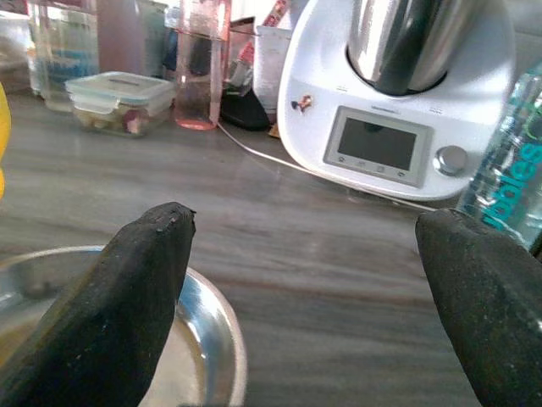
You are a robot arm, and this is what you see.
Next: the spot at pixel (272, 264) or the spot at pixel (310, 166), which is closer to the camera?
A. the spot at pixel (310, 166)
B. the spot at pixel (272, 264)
B.
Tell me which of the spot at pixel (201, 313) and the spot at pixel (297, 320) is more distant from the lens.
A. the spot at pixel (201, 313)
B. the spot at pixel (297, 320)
B.
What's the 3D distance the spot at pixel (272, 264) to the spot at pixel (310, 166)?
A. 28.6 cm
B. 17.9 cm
B.
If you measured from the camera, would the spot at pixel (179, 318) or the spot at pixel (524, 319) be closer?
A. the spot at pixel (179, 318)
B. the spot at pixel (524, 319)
B.
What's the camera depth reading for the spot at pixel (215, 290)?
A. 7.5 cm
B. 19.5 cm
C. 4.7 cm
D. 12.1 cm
B.
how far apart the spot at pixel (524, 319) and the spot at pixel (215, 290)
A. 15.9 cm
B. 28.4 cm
A.
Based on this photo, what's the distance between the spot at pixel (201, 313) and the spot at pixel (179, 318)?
1.5 cm
